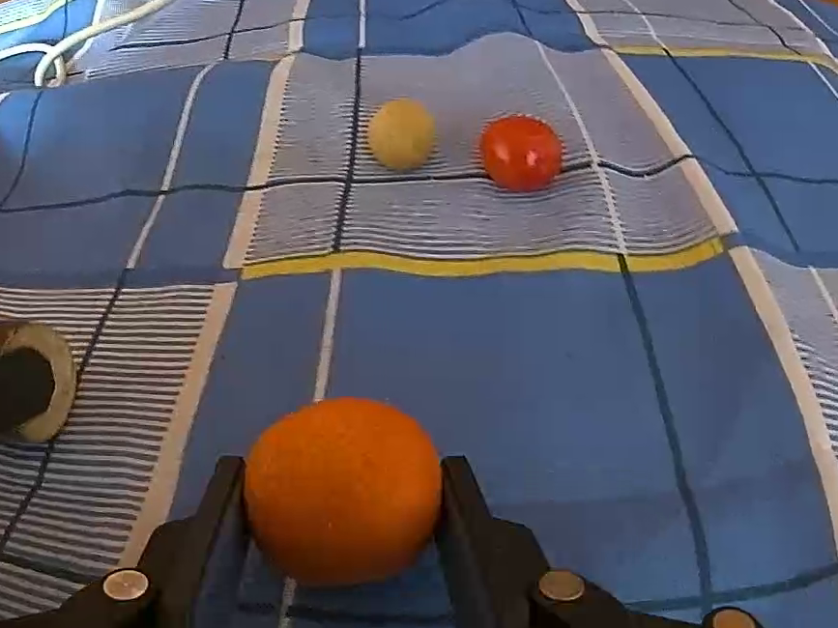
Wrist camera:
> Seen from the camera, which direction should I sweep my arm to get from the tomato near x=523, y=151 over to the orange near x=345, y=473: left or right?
Left
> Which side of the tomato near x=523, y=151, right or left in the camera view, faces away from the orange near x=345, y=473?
Right
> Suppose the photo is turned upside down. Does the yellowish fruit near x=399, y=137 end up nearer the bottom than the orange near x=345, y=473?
Yes
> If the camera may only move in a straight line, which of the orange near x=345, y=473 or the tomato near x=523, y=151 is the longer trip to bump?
The tomato
